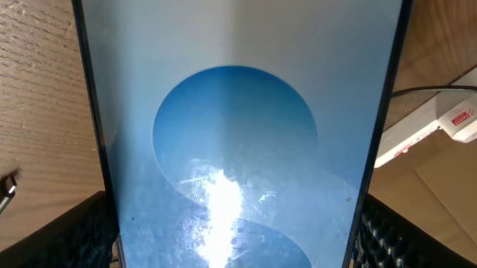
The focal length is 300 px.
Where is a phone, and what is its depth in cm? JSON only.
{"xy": [241, 32], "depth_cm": 6.7}
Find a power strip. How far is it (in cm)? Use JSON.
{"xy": [456, 112], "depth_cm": 33.6}
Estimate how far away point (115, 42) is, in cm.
6.8
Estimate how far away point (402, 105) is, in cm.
34.7
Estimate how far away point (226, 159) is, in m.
0.079
